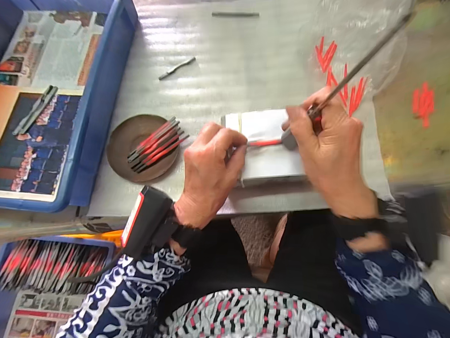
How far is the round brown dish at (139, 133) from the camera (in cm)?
34.4
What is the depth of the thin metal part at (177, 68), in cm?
40.2
